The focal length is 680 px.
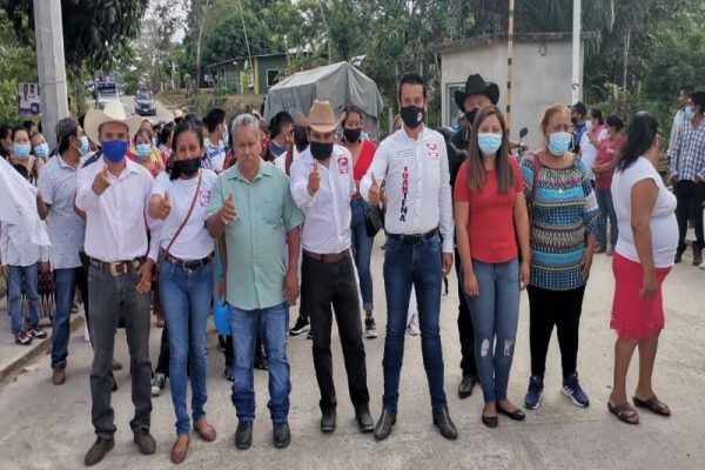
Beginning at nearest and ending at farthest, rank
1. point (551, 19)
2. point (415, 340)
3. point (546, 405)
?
point (546, 405) < point (415, 340) < point (551, 19)

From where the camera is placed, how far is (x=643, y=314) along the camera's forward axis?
421 centimetres

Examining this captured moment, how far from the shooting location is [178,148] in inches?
156

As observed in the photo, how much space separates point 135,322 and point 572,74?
11523 mm

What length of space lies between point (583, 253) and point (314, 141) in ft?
6.13

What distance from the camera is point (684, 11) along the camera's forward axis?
18.6m

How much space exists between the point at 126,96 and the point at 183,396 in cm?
4776

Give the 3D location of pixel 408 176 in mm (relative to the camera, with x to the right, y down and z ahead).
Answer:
(334, -348, 4043)

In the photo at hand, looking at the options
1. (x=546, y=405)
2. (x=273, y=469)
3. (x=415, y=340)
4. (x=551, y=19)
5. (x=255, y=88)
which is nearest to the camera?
(x=273, y=469)

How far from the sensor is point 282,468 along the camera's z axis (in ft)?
12.6

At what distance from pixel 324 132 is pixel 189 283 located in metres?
1.19

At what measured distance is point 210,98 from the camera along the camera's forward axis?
133 ft

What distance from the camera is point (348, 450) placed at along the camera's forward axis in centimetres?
402

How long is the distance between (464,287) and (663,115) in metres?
11.4

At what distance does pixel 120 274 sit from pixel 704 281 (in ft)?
20.9

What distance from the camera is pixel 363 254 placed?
6027 mm

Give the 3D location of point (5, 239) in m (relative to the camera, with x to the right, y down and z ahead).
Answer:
(-3.07, 0.04, 5.98)

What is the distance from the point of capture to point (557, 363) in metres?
5.27

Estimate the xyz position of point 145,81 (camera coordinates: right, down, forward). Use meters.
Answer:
(-15.10, -11.16, 49.22)

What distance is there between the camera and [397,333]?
419cm

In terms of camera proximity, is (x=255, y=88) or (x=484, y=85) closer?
(x=484, y=85)

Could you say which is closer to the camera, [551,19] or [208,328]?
[208,328]

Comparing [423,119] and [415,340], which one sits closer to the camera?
[423,119]
